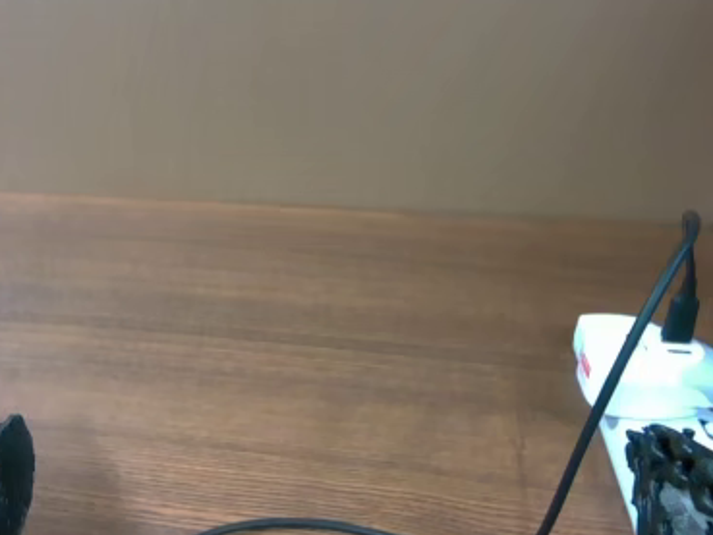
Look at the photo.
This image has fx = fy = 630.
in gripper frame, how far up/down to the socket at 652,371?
13.3 centimetres down

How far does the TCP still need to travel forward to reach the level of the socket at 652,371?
19.4 centimetres

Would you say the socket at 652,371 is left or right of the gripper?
Right

